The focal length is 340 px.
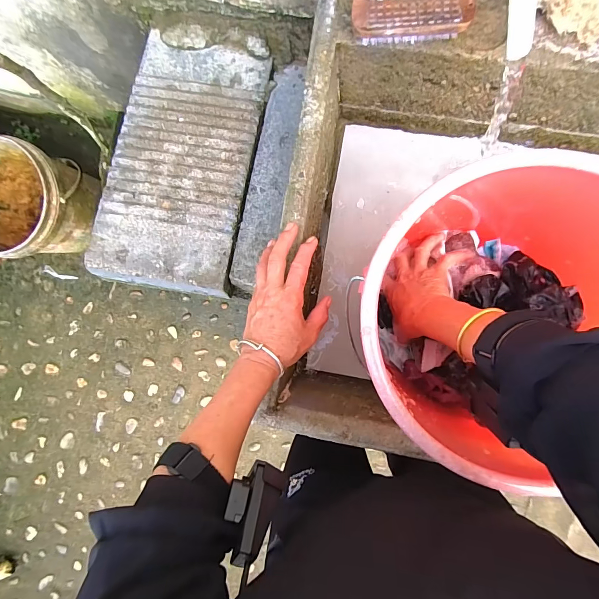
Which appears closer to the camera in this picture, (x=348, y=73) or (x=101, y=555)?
(x=101, y=555)

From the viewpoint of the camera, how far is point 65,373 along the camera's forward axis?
51.31 inches

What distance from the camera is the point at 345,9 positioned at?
16.31 inches

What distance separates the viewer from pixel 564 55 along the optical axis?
0.394 metres

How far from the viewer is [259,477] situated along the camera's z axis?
0.311 metres

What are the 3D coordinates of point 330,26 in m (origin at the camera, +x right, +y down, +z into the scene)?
(0.037, -0.328, 0.414)

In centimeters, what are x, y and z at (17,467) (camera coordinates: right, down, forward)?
(-111.1, 65.9, 135.4)

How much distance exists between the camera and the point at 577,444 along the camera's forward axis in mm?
210

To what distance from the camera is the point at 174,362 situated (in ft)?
4.139

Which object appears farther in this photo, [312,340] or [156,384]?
[156,384]

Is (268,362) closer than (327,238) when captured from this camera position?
Yes

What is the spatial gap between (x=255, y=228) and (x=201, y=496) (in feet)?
1.166

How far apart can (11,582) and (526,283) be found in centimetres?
205.6

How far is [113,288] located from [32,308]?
1.128ft

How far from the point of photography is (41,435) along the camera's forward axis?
132.6cm

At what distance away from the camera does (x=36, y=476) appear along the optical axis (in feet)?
4.445

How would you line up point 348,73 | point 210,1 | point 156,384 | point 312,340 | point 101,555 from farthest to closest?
1. point 156,384
2. point 210,1
3. point 348,73
4. point 312,340
5. point 101,555

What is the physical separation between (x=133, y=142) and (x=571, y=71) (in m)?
0.589

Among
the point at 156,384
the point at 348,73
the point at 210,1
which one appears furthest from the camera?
the point at 156,384

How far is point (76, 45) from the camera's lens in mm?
696

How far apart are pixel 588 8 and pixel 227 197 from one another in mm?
470

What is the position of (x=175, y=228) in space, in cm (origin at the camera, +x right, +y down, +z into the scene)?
(-18.3, -10.5, 51.0)

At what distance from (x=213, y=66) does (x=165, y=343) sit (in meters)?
0.948
